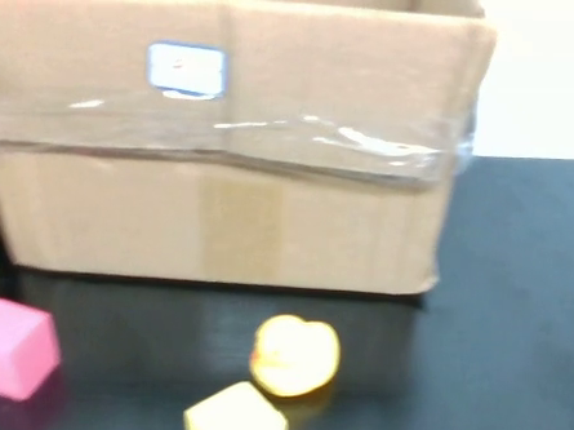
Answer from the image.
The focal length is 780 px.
Horizontally in the camera view, the space between the toy duck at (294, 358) and the pink cube at (5, 349) lies on which side of the toy duck, right or left?
A) left B) right
A)
In OpenGL-style texture coordinates with v = 0 at the bottom of the image, which has the smaller v, the toy duck or the yellow cube at (235, 429)?
A) the toy duck B) the yellow cube
B)
If the arm carries something sideways from the pink cube at (5, 349) to the toy duck, which direction does it move across the picture, left or right?
A) right B) left
A)
If y increases upward from the bottom of the image, is the y of the yellow cube at (235, 429) minus the y of the toy duck negative or positive?
A) positive B) negative
B)
